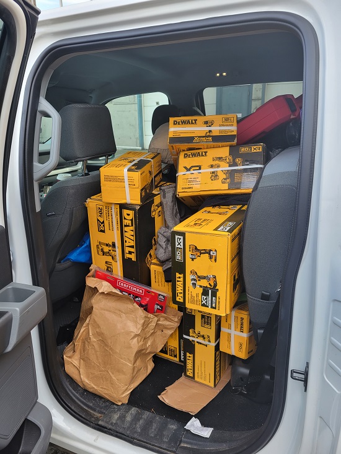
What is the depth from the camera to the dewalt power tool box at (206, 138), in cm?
159.3
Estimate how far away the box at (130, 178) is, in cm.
144.9
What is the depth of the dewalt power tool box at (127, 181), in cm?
144.9
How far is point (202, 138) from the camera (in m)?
1.53
